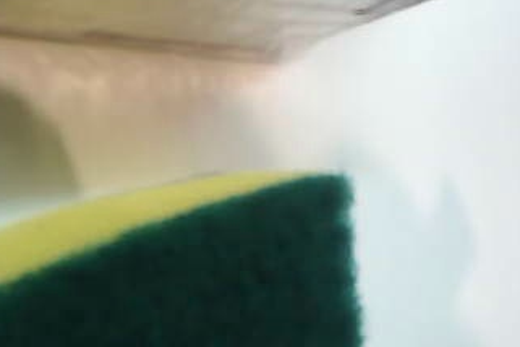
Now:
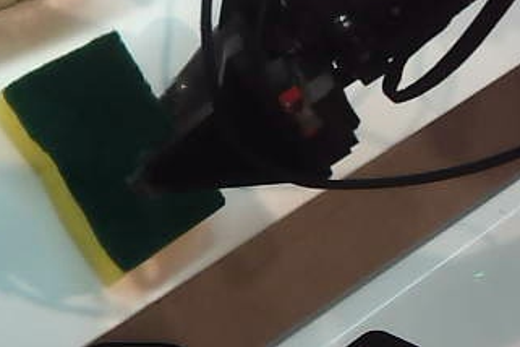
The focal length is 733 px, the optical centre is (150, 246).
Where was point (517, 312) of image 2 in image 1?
out of view
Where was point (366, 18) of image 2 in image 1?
moved
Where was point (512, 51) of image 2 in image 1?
out of view
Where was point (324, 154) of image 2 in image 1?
moved
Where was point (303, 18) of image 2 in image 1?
moved
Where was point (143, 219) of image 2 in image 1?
out of view
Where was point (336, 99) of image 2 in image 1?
moved
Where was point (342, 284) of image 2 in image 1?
out of view
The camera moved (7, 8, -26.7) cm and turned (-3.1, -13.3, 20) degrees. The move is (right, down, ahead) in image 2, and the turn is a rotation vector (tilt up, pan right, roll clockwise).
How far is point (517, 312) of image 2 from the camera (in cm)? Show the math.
In image 1: out of view, so can't triangulate
Depth by eye ≈ 46.8 cm
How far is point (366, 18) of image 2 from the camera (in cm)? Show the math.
In image 1: it moved, so can't triangulate
Depth by eye ≈ 29.1 cm
